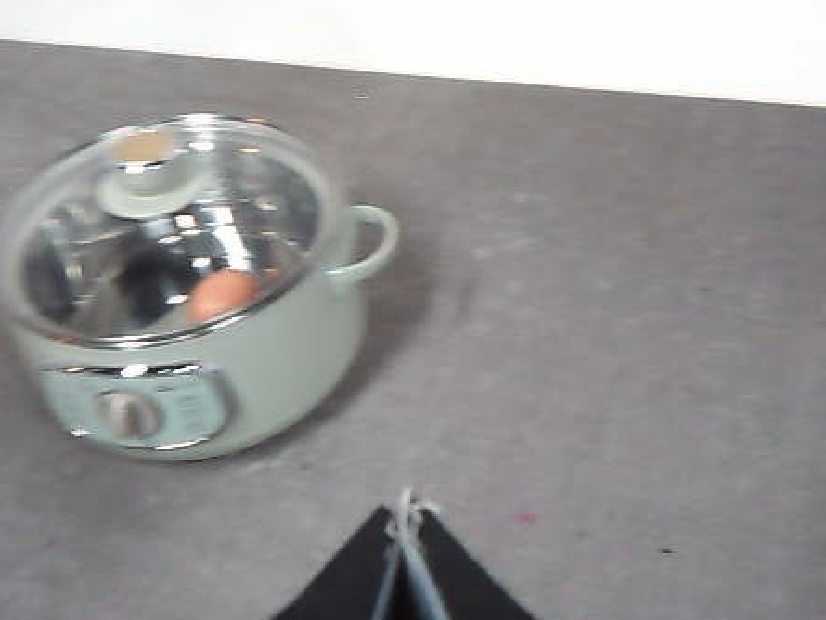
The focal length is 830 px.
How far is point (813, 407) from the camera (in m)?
0.578
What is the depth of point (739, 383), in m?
0.597
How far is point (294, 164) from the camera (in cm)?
59.0
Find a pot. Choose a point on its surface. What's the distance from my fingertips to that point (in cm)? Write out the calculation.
Where the fingertips would meet: pixel (409, 524), depth ≈ 13.4 cm
Pot: pixel (273, 366), depth ≈ 52.9 cm
Forward = object depth - fingertip depth = 52.9 - 13.4 = 39.5 cm
Right of the fingertips ≈ -8.6 cm
Down from the fingertips ≈ -2.4 cm
Total distance = √(forward² + right² + down²) = √(39.5² + (-8.6)² + (-2.4)²) = 40.5 cm
